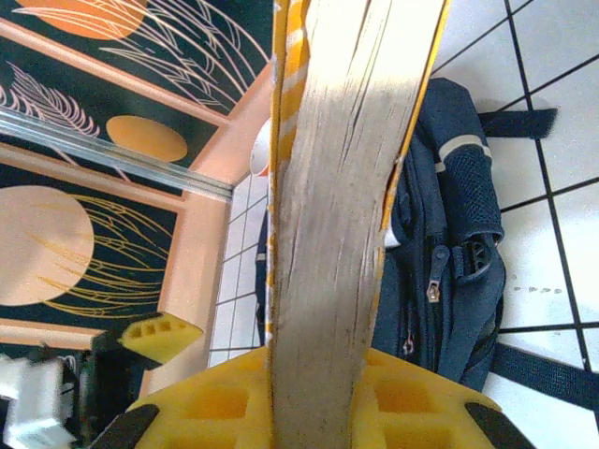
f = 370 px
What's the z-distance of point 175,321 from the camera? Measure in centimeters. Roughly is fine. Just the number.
32
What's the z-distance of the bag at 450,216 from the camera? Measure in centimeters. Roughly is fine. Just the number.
31
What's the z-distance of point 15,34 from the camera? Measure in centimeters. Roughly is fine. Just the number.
60
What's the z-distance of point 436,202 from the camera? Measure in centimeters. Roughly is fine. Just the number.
32
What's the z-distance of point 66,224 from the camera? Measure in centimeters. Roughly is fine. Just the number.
80
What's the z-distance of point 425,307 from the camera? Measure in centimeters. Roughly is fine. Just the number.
30
